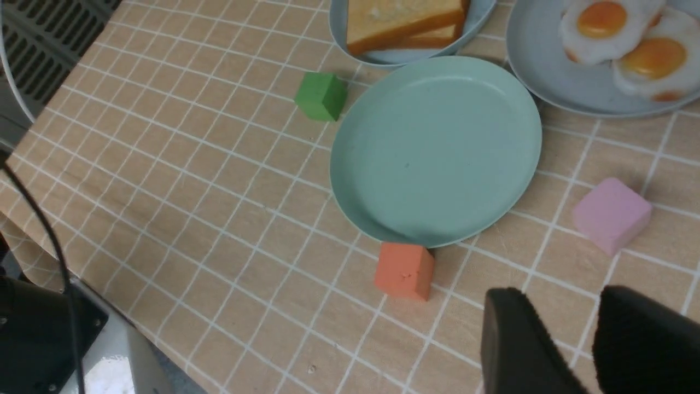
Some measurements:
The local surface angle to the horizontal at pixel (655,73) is 6 degrees.
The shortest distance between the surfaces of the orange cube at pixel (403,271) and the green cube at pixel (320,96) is 16.1 centimeters.
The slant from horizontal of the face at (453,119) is 1 degree.
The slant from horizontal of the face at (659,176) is 0 degrees.
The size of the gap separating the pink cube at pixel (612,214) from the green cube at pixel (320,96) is 24.6 centimeters.
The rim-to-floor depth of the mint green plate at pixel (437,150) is 1.6 centimeters.
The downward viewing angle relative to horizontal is 55 degrees.
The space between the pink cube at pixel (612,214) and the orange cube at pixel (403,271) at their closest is 10.5 centimeters.
